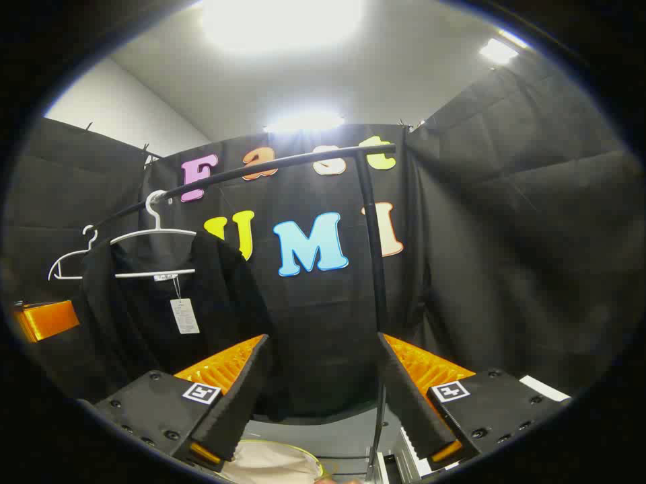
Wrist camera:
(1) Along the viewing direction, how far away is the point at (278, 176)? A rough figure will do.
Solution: 1.16 metres
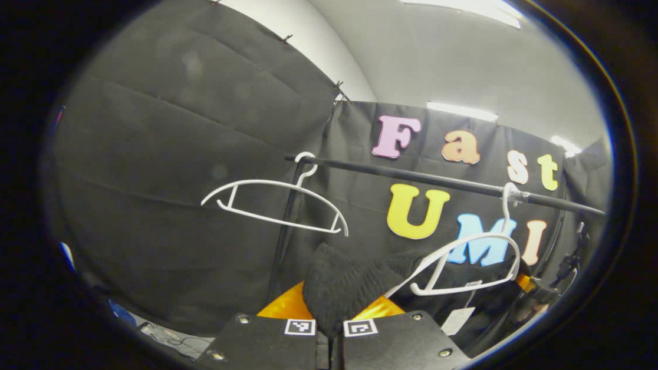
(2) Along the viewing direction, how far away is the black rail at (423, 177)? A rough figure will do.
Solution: 0.30 metres
